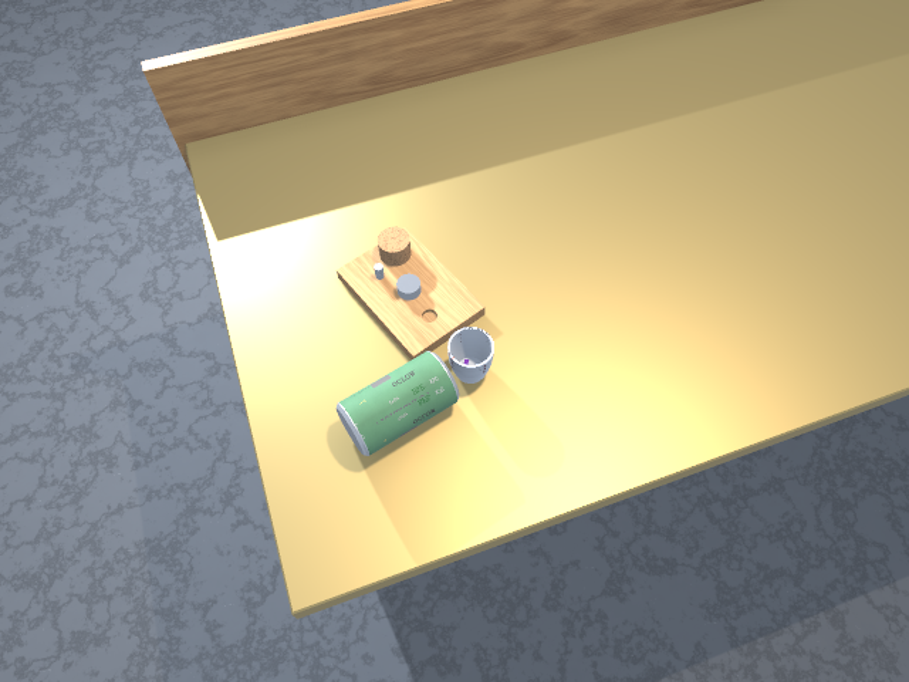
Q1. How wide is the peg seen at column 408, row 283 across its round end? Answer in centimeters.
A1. Around 3 centimeters.

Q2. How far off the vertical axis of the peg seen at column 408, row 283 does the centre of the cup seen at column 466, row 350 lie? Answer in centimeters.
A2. Around 13 centimeters.

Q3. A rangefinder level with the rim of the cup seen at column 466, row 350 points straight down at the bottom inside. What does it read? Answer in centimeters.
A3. Around 5 centimeters.

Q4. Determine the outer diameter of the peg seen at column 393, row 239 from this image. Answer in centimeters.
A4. Around 4 centimeters.

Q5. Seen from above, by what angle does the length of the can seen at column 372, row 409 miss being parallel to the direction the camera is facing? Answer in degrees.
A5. Around 57°.

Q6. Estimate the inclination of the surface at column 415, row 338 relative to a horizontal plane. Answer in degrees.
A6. Around 0°.

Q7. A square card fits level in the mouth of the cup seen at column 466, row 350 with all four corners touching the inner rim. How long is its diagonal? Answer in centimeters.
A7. Around 5 centimeters.

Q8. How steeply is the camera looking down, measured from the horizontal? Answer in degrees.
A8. Around 59°.

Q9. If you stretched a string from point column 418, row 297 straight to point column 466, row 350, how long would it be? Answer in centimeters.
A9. Around 9 centimeters.

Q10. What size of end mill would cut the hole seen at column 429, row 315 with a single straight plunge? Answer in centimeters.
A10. Around 2 centimeters.

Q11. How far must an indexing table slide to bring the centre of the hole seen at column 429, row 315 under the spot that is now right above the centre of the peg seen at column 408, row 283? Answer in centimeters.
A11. Around 5 centimeters.

